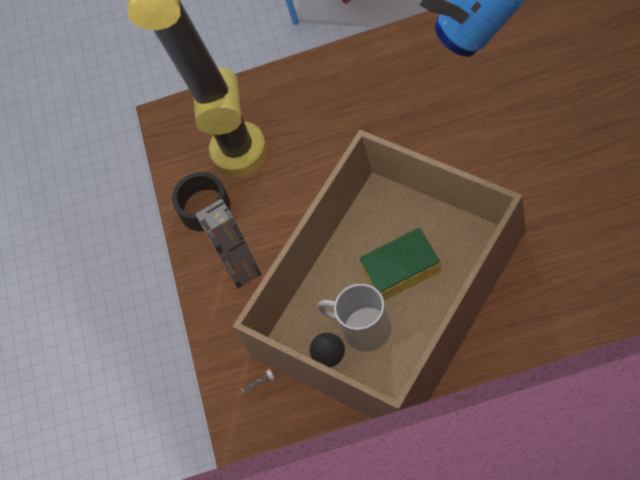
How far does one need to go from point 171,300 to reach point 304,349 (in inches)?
40.46

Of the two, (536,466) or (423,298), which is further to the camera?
(423,298)

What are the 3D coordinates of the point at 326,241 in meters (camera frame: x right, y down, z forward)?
(0.011, 0.003, 2.162)

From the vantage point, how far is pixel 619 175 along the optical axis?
2129 mm

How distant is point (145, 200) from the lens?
3206 millimetres

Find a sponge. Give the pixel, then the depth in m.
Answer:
(401, 263), 2.081 m

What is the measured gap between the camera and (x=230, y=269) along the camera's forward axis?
6.901 feet

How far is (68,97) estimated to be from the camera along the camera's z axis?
3.409m

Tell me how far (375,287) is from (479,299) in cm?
16.9

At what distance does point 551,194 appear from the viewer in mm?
2136

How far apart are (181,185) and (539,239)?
2.043ft

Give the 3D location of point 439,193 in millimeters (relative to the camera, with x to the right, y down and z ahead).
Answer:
(201, -78, 2144)

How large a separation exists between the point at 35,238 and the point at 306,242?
1319mm

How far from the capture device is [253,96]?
2.348 m

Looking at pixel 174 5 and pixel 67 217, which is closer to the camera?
pixel 174 5

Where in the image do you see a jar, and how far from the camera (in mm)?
(475, 24), 1975 mm

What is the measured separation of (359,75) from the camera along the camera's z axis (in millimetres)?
2326

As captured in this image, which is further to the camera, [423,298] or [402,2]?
[402,2]

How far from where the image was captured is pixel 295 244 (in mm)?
2057
